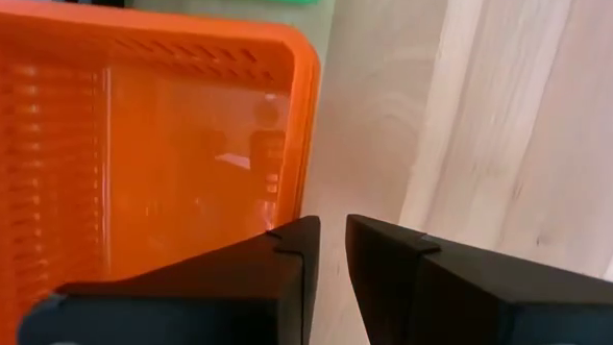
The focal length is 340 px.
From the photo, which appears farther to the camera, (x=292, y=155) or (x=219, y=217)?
(x=219, y=217)

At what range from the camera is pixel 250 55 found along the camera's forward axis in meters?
0.114

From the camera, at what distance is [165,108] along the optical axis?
16.6 centimetres

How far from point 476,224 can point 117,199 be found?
185 mm

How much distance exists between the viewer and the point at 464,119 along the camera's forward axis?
157 millimetres

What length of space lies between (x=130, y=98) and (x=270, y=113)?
2.84 inches

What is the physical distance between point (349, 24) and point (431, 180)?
84mm

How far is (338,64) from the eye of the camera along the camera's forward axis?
6.37 inches

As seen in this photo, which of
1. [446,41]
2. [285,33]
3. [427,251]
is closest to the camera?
[427,251]

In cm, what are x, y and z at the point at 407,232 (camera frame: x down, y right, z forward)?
(1.4, 2.3, 7.8)

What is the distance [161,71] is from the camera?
0.160 m

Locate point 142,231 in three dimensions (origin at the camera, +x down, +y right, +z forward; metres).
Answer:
(0.032, -0.089, 0.181)

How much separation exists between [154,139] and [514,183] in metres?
0.176

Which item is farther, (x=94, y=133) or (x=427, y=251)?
(x=94, y=133)

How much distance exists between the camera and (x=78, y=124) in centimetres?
15.8

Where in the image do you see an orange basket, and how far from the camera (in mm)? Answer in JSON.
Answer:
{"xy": [152, 139], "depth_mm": 170}

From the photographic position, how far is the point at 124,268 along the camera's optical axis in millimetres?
186

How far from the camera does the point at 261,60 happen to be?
0.117 metres
